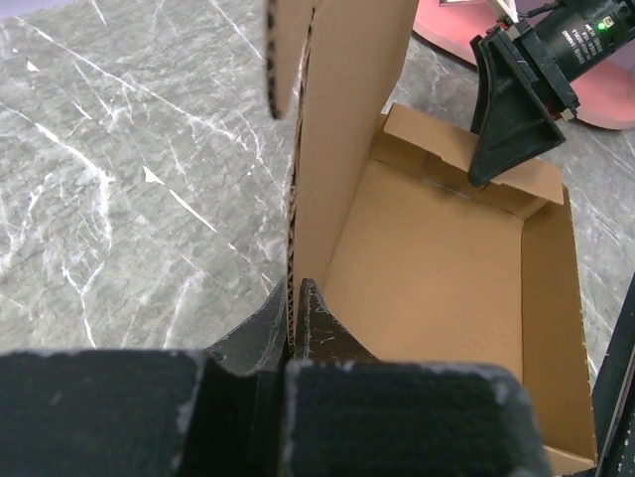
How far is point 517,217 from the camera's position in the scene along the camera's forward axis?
413 millimetres

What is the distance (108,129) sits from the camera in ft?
1.25

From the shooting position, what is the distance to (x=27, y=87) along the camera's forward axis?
15.30 inches

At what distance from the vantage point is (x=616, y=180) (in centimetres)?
49.2

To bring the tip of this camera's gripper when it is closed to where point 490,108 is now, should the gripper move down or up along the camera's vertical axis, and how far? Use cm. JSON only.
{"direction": "up", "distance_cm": 12.5}

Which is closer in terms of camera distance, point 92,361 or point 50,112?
point 92,361

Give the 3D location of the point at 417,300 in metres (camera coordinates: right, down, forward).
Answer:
(0.088, 0.052, 0.336)

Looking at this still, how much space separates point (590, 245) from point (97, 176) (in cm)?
50.7

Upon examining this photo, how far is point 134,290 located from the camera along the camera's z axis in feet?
0.98

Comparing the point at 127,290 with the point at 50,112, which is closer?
the point at 127,290

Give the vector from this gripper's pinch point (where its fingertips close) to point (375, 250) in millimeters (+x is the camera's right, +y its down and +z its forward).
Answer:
(60, -9, 205)

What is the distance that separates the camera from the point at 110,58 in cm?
43.5

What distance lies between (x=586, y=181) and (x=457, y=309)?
28.7 centimetres

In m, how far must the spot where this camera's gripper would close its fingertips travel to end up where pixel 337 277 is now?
0.18

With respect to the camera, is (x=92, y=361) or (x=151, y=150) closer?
(x=92, y=361)

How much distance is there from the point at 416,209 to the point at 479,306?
0.11m

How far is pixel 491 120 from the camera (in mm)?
318

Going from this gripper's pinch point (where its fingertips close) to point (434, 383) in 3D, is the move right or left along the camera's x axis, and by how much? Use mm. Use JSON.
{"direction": "right", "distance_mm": 16}

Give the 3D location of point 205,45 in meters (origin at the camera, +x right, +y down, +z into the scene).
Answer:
(-0.137, -0.243, 0.479)

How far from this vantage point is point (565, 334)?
292 millimetres

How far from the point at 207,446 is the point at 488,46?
0.33m

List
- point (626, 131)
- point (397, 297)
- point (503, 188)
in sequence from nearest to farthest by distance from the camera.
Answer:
1. point (397, 297)
2. point (503, 188)
3. point (626, 131)

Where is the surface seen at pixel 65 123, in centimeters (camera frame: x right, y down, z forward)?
(-24.3, -11.4, 37.4)

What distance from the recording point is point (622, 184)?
0.49 meters

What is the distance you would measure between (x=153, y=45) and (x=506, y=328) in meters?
0.49

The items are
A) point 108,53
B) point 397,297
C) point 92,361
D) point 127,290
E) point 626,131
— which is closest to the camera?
point 92,361

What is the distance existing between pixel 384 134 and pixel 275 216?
0.443ft
